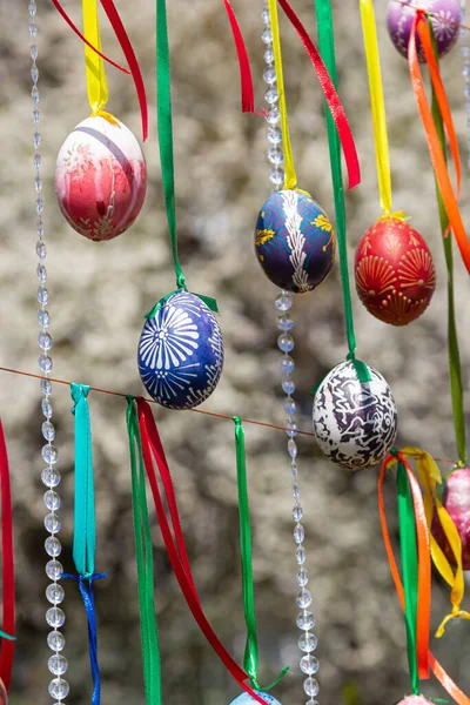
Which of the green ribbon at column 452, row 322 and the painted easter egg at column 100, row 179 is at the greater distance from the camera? The green ribbon
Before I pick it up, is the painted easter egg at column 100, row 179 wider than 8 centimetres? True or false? False
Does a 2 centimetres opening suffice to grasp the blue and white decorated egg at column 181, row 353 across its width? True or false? False
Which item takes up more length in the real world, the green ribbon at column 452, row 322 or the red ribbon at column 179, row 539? The green ribbon
